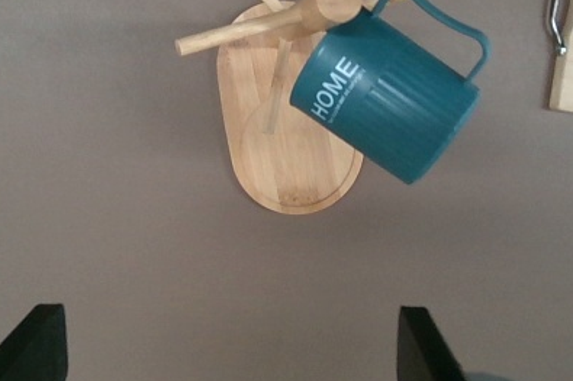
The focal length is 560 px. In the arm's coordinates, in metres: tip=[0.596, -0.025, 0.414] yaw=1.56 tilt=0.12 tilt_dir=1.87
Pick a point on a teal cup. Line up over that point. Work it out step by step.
Teal cup: pixel (370, 84)
Spot straight below the gripper: (212, 167)
Error right in the picture ≈ 0.092 m
Error up in the picture ≈ 0.077 m
Picture right, in the arm's axes = (cos(yaw), sin(yaw)) = (cos(1.56), sin(1.56)) = (0.011, 1.000)
Picture up, in the arm's axes = (-sin(yaw), cos(yaw)) = (-1.000, 0.011)
Move = error right × picture right + error up × picture up = 0.092 × (0.011, 1.000) + 0.077 × (-1.000, 0.011) = (-0.076, 0.093) m
New position = tip + move = (0.596, -0.025) + (-0.076, 0.093) = (0.520, 0.068) m
Distance to move = √((-0.076)² + 0.093²) = 0.120 m
Lined up to begin with (within 0.02 m)? 0.120 ≥ 0.02, so no
